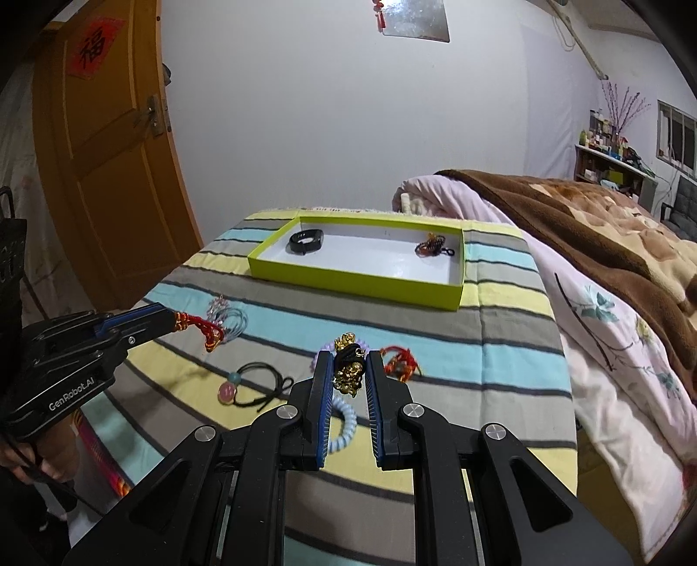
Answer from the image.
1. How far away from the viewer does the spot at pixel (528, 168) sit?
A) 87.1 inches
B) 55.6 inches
B) 55.6 inches
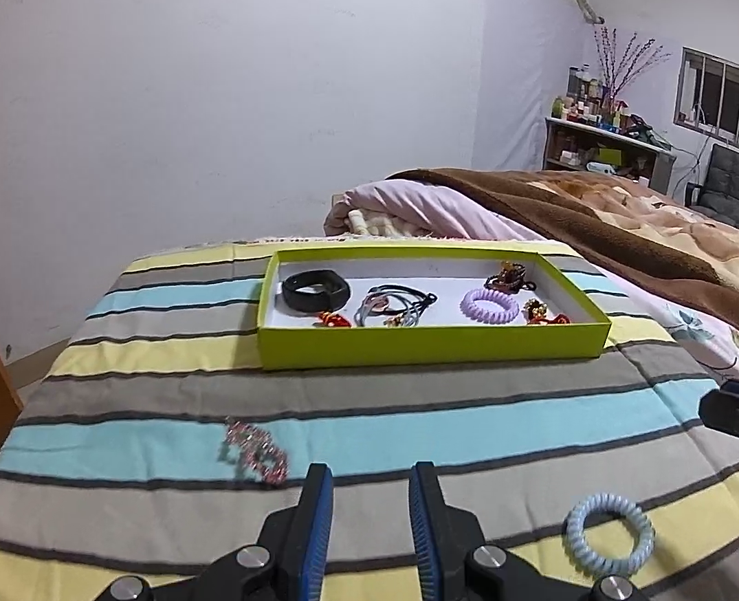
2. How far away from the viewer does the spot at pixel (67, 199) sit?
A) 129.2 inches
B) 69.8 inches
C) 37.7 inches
C) 37.7 inches
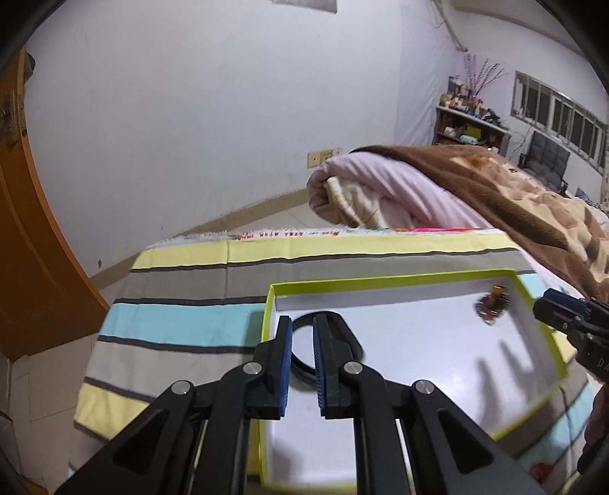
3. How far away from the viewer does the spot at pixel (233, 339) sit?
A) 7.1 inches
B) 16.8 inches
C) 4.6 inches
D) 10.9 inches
A) 7.1 inches
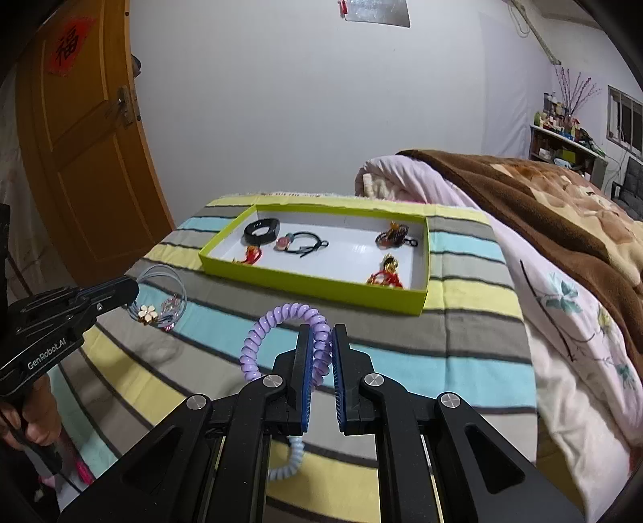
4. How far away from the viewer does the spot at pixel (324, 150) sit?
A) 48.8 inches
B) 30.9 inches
A) 48.8 inches
